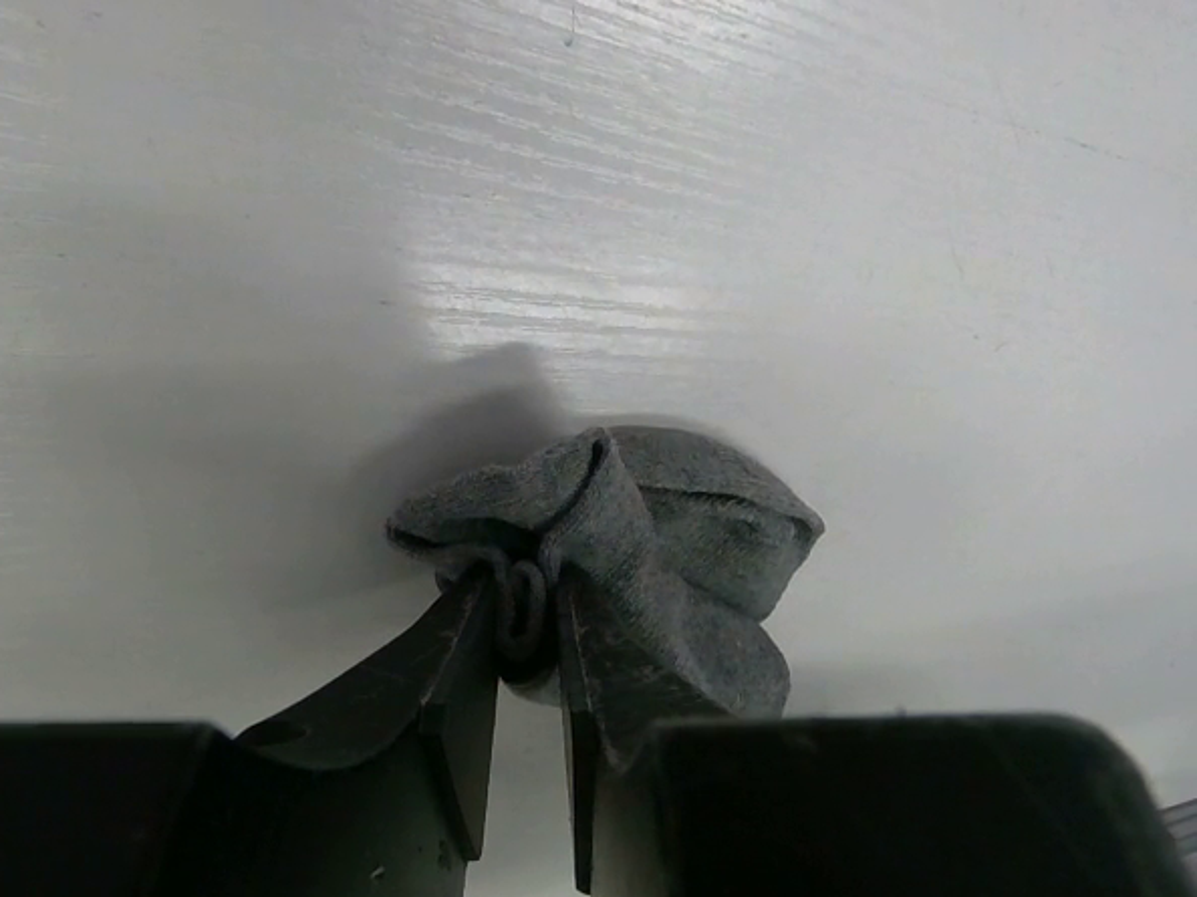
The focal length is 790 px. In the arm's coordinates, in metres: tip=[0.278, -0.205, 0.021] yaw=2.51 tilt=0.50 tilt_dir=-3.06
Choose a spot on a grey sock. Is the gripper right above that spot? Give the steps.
Grey sock: pixel (676, 523)
Spot straight below the gripper: (526, 580)
Error right in the picture ≈ 0.030 m
Error up in the picture ≈ 0.006 m
Picture right, in the arm's axes = (cos(yaw), sin(yaw)) = (cos(2.51), sin(2.51)) = (-0.807, 0.590)
Picture up, in the arm's axes = (-sin(yaw), cos(yaw)) = (-0.590, -0.807)
Move = error right × picture right + error up × picture up = 0.030 × (-0.807, 0.590) + 0.006 × (-0.590, -0.807) = (-0.028, 0.013) m
Target = tip + move = (0.278, -0.205) + (-0.028, 0.013) = (0.250, -0.192) m
Length of the move = √((-0.028)² + 0.013²) = 0.031 m
Lined up (within 0.02 m)? 0.031 ≥ 0.02, so no
